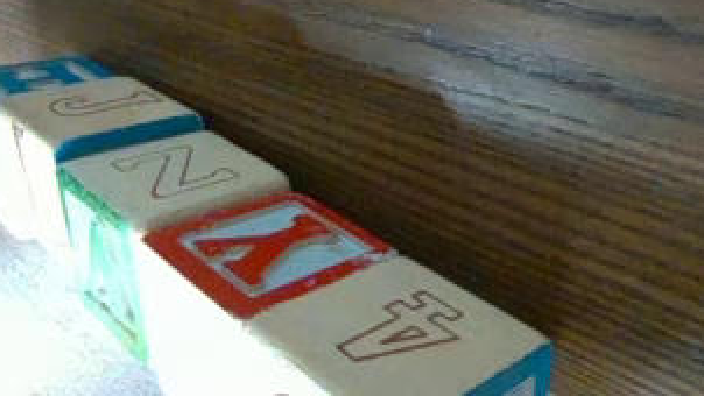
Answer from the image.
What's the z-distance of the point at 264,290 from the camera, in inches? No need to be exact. That's 4 in.
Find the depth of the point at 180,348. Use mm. About 120 mm from the camera.
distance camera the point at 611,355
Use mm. It's 103 mm away.
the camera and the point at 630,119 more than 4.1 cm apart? Yes.
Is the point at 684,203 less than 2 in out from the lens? No.
